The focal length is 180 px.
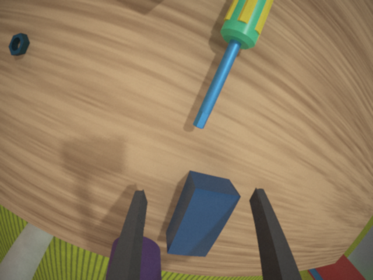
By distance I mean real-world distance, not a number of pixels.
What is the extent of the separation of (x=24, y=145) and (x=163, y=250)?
16.5cm

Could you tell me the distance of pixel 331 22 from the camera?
0.111 meters

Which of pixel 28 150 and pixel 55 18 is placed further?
pixel 28 150

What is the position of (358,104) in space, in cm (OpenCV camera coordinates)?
(20.1, -4.1, 14.3)

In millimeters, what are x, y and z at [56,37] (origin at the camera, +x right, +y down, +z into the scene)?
(-92, -73, 92)

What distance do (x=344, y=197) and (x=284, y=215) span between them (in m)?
0.126

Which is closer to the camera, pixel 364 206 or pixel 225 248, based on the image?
pixel 225 248

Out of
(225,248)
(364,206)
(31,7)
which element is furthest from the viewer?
(364,206)

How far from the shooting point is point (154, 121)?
0.121 meters

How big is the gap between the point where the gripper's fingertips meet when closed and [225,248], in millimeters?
106

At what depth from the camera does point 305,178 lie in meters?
0.158

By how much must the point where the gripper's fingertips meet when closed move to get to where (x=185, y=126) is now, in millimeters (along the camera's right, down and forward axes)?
(-9, -46, 11)

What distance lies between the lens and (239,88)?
0.400 ft

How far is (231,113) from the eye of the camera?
12.7 centimetres

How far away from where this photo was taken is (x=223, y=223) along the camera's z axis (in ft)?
0.411

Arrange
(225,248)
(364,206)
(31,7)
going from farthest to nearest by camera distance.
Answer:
1. (364,206)
2. (225,248)
3. (31,7)

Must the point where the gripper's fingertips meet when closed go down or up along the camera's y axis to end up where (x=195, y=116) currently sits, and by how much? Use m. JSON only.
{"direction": "up", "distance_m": 0.053}

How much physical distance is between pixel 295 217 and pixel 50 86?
27.3 cm

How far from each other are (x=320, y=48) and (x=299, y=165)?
4.47 inches

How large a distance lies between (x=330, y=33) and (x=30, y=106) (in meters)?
0.270

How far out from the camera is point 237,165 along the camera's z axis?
0.461 feet

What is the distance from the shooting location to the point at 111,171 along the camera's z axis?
12.8 cm

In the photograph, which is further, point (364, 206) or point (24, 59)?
point (364, 206)

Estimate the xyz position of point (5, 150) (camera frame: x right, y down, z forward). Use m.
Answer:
(-0.166, 0.009, 0.108)

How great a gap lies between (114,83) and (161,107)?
0.036 metres

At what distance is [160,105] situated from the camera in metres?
0.119

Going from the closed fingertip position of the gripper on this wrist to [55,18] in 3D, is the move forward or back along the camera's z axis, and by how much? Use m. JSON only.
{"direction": "back", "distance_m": 0.027}
